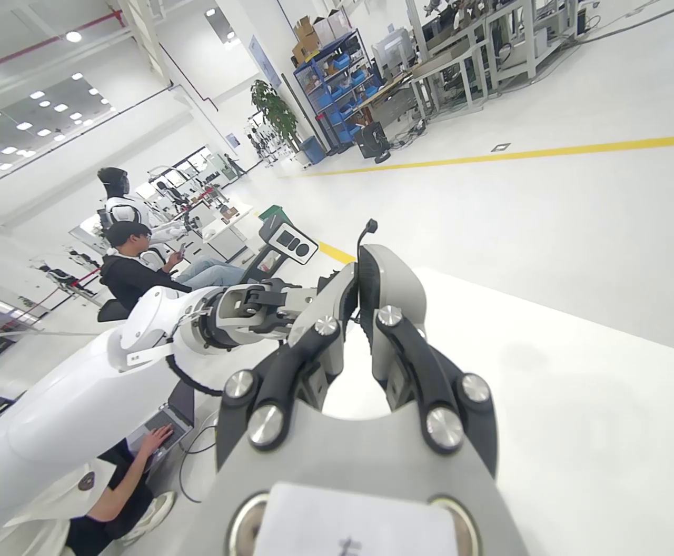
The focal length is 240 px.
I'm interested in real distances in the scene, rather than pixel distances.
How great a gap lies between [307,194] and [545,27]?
3.632 m

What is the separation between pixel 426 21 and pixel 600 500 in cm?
510.9

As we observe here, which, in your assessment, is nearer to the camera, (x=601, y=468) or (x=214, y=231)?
(x=601, y=468)

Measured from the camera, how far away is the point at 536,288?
1.132 metres

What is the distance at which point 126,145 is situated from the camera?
4.892 m

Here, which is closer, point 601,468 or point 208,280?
point 601,468

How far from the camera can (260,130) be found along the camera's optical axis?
553.3 cm

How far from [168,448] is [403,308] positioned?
2.047 m

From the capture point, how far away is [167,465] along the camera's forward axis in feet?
4.402

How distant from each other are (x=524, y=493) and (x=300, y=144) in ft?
18.717

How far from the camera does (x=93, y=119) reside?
473.7 cm

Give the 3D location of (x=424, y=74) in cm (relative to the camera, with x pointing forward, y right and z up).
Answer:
(326.2, 93.7, 258.1)

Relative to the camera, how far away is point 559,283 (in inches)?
43.22

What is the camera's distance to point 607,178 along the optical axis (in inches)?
54.00

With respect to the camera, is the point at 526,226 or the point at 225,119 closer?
the point at 526,226

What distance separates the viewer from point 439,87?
146.68 inches

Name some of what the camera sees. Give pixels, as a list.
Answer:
- zip tie (364, 236)

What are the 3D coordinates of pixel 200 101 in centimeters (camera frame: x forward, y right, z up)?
(523.5, -348.6, 353.7)
